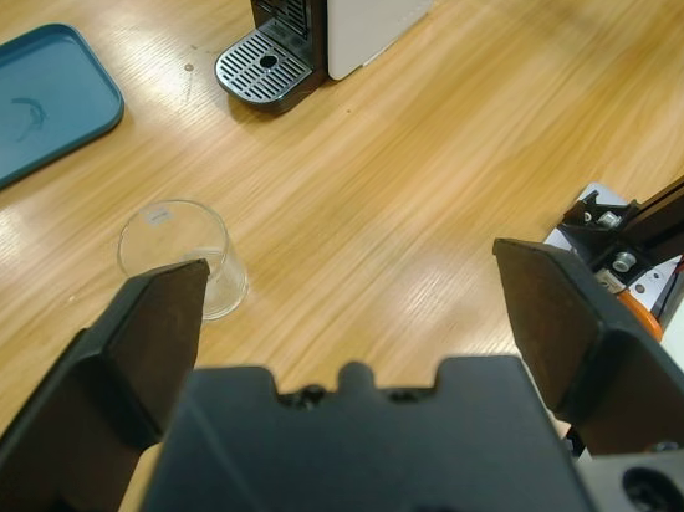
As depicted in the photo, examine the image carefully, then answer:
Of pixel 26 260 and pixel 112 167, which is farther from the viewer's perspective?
pixel 112 167

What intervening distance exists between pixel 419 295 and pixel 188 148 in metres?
0.27

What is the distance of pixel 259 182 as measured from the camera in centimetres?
37.2

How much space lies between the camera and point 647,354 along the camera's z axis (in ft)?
0.22

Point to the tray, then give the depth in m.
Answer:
(15, 107), 0.390 m

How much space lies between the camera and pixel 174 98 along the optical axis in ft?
1.33

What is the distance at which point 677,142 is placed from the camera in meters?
0.42

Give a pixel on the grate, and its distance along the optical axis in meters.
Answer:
(265,64), 0.395 meters

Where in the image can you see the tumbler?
(185,255)

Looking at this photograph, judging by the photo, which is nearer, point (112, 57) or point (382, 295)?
point (382, 295)

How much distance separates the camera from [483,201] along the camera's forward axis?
374mm

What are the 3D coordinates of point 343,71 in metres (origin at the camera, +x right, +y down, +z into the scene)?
(0.002, -0.197, 0.415)

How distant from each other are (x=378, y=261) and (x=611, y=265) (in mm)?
199

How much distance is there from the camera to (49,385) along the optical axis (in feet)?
0.22

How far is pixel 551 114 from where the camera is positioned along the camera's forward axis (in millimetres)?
421

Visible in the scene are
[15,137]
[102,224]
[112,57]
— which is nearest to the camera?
[102,224]

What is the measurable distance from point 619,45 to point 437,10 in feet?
0.76

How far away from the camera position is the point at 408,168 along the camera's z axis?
1.267ft

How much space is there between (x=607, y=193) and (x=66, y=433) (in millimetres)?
456

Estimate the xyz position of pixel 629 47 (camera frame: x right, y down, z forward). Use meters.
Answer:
(0.360, -0.260, 0.470)
